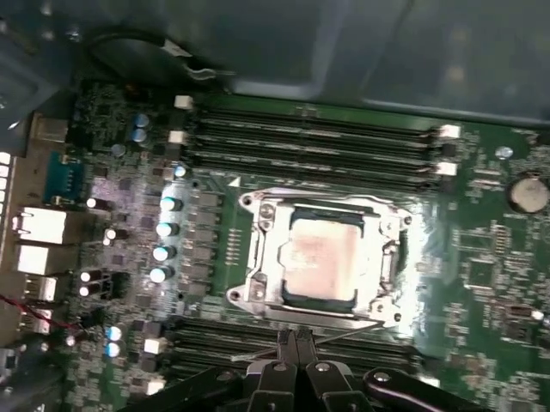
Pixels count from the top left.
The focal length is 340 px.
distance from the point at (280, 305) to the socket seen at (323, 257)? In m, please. 0.036m
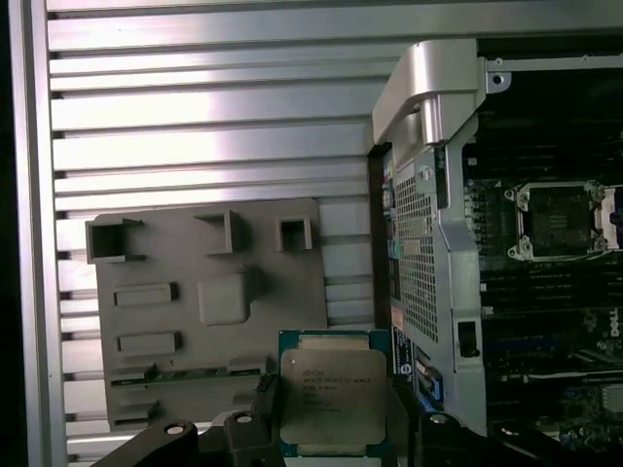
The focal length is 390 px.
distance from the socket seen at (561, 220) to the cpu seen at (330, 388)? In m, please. 0.323m
